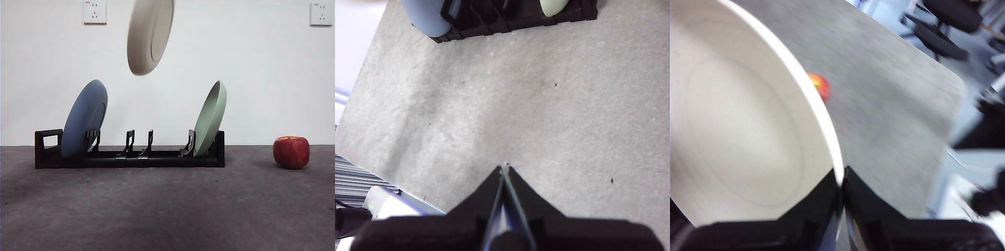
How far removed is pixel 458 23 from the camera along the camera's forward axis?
54.0cm

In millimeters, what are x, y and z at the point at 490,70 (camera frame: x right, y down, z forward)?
(-24, -109, 476)

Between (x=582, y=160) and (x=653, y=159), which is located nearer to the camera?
(x=653, y=159)

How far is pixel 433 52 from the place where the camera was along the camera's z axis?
24.33 inches

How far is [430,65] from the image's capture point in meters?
0.612

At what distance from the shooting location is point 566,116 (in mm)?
352

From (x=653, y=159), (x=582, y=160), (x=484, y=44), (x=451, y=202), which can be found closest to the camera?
(x=653, y=159)

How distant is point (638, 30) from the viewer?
12.89 inches

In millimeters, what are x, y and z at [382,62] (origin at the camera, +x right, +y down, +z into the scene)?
(-387, -205, 777)

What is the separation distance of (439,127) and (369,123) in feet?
1.035

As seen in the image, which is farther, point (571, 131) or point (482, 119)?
point (482, 119)

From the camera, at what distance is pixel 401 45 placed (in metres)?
0.734

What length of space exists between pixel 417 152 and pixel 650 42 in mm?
477

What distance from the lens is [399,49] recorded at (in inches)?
29.07

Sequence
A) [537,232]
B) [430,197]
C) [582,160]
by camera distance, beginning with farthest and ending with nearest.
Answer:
[430,197]
[582,160]
[537,232]

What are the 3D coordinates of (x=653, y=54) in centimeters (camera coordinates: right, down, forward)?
(19.7, -9.3, 30.8)

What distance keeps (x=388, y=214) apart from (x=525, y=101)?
0.393 meters

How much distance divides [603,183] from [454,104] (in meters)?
0.334

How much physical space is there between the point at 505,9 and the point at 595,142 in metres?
0.306

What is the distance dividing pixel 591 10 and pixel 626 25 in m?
0.056

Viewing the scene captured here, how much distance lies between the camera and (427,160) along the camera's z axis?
0.505 m

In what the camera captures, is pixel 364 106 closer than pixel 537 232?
No

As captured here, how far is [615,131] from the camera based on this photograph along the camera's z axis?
30.7 centimetres
